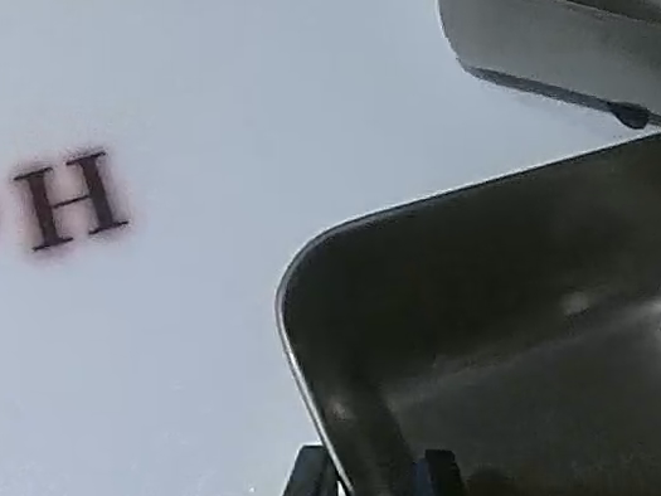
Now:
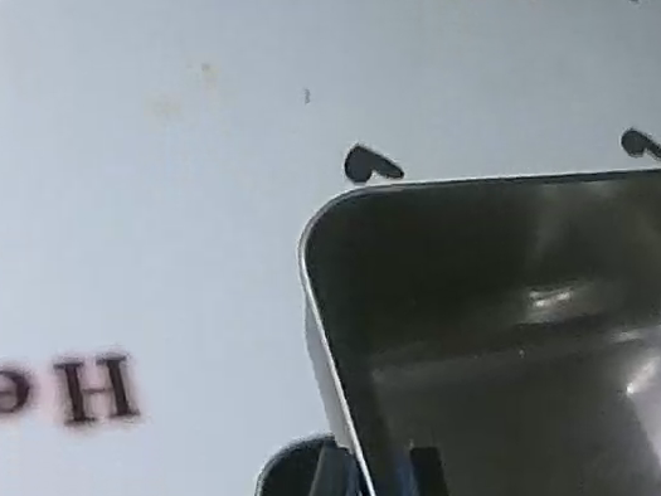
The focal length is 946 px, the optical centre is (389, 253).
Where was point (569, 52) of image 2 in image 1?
out of view
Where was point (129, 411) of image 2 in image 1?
[112, 221]
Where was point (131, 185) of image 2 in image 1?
out of view
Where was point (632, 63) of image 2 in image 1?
out of view
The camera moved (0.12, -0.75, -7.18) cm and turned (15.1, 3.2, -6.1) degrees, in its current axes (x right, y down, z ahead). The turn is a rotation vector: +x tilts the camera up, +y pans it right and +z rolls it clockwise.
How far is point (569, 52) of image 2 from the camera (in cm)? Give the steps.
Same point in image 1: out of view, so can't triangulate
Estimated depth: about 50.9 cm
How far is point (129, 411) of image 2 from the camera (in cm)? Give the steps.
Same point in image 1: (112, 221)
Lens distortion: too large to triangulate
Estimated depth: about 27.6 cm
